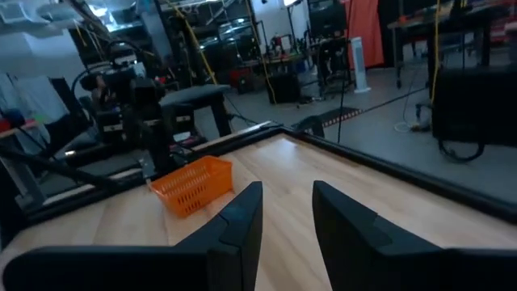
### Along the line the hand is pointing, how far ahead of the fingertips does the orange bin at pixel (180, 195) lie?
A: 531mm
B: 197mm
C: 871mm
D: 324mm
D

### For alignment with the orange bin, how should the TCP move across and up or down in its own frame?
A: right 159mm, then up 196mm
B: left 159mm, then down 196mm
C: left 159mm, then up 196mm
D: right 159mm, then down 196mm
B

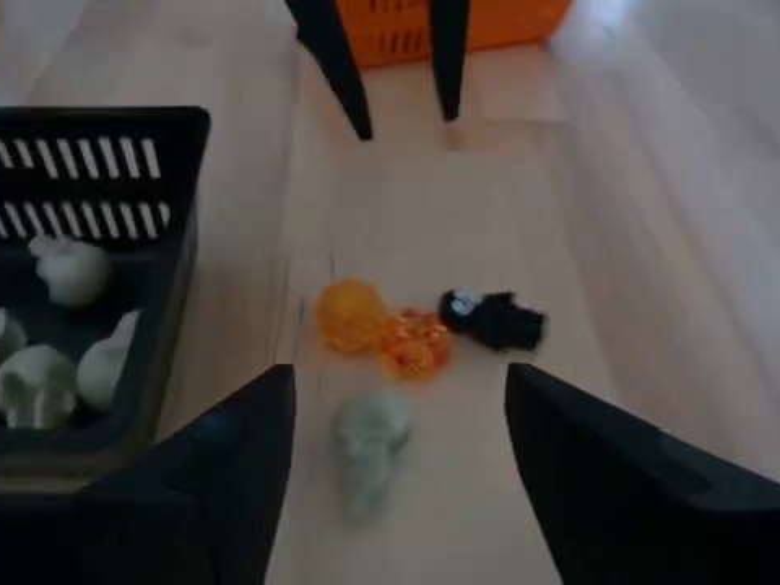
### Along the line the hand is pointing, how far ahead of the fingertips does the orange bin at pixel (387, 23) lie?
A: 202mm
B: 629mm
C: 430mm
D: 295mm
A

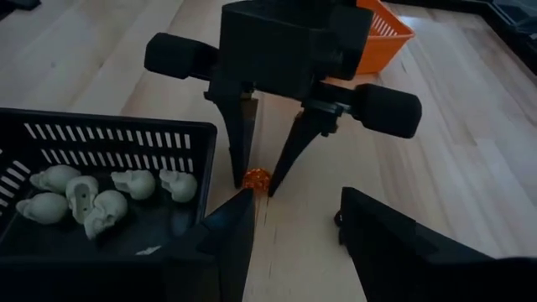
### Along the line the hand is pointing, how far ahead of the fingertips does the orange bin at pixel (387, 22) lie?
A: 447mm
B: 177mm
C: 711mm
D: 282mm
D

